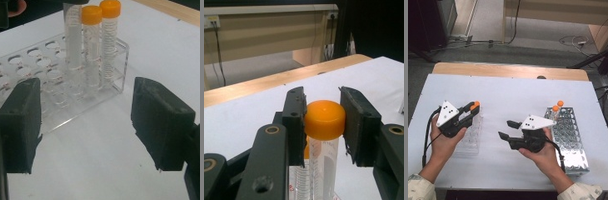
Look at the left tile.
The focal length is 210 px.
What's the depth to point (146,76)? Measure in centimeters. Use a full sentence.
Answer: Point (146,76) lies at roughly 31.4 cm from the camera.
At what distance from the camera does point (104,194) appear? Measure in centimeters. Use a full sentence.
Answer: The distance between the lens and point (104,194) is 19.8 cm.
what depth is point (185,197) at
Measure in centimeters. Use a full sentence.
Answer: The distance between the lens and point (185,197) is 20.0 cm.
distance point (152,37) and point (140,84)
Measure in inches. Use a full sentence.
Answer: The Euclidean distance from point (152,37) to point (140,84) measures 12.5 in.
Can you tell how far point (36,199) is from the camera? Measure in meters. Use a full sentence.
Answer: From the lens, point (36,199) is about 0.191 m away.
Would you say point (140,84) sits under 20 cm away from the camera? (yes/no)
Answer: Yes.
